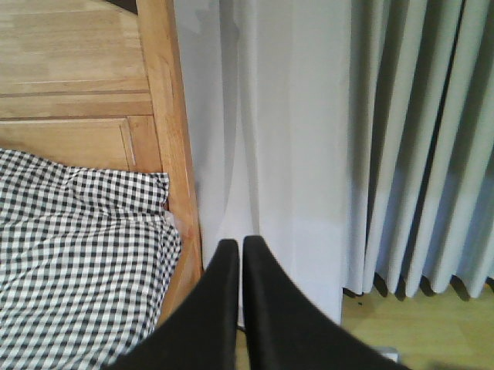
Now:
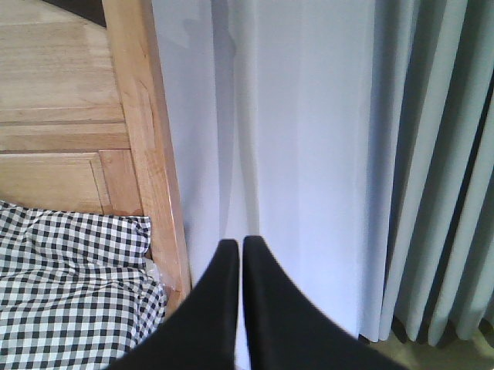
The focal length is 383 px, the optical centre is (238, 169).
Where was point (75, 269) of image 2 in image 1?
[108, 213]
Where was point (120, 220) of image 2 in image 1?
[144, 175]
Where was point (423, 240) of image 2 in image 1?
[398, 202]
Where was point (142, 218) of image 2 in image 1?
[161, 174]
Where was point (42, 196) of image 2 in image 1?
[79, 155]
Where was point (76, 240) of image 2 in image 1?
[108, 191]
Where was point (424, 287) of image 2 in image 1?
[400, 244]
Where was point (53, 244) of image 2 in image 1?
[90, 193]
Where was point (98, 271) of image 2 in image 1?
[126, 215]
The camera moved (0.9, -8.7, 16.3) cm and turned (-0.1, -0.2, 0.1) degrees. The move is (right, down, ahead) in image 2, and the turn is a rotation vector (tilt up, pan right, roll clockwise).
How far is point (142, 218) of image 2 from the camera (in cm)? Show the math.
In image 1: (161, 174)
Lens distortion: small
Corrected for the turn = (161, 174) rotated by (0.1, 0.2, -0.1) degrees = (162, 173)
Shift in y = 173 - 218 = -45 px
Pixels from centre = 173 - 169 = 4 px
Depth = (focal length * move down - pixels from centre * move ahead) / shift = (383 * (-8.7) - 4 * 16.3) / (-45) = (-3332.1 - 65.2) / (-45) = -3397.3 / (-45) = 75.5 cm
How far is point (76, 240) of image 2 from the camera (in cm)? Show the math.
In image 1: (108, 191)
Lens distortion: small
Corrected for the turn = (108, 191) rotated by (0.1, 0.2, -0.1) degrees = (110, 191)
Shift in y = 191 - 240 = -49 px
Pixels from centre = 191 - 169 = 22 px
Depth = (focal length * move down - pixels from centre * move ahead) / shift = (383 * (-8.7) - 22 * 16.3) / (-49) = (-3332.1 - 358.6) / (-49) = -3690.7 / (-49) = 75.3 cm
